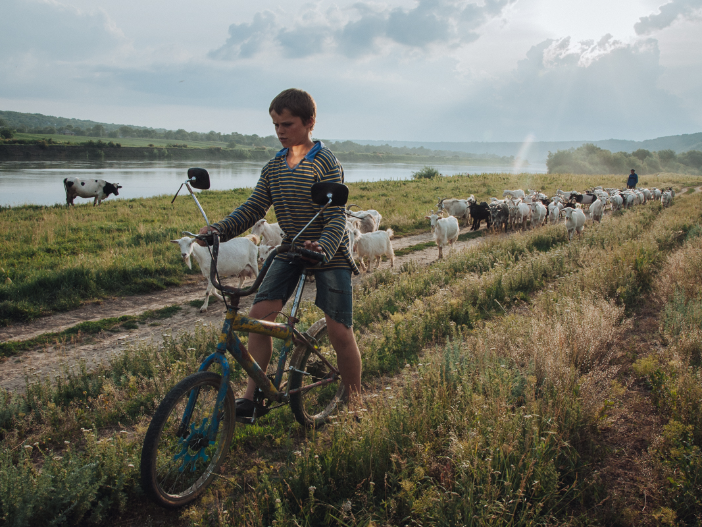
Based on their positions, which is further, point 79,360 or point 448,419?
point 79,360

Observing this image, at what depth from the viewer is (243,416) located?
297 cm

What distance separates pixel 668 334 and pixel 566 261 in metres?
4.91

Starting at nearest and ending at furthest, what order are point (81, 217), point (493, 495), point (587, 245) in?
point (493, 495), point (587, 245), point (81, 217)

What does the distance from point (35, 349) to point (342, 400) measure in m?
5.46

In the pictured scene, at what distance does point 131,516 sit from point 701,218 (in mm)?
19885

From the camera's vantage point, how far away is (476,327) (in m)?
5.79

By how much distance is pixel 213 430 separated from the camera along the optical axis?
2.78 metres

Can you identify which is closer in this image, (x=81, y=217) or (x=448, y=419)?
(x=448, y=419)

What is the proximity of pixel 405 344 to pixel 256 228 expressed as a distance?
23.9ft

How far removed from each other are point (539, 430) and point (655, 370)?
1.85m

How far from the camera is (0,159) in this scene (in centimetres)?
5751

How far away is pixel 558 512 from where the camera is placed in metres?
2.48

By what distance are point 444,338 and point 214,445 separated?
3.54 meters

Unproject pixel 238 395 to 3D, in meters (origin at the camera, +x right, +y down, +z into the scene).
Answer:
(-1.16, 1.36, 4.23)

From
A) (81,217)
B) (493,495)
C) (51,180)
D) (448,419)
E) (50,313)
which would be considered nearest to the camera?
(493,495)

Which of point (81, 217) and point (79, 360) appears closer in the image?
point (79, 360)

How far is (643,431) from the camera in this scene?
3287 mm

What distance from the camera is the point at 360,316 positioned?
265 inches

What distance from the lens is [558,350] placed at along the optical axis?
3.91 meters

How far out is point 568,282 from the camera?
7107 millimetres

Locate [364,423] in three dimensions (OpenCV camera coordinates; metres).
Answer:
(0.10, 1.17, 2.97)

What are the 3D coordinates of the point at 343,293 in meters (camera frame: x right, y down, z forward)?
(-0.06, 0.22, 3.02)
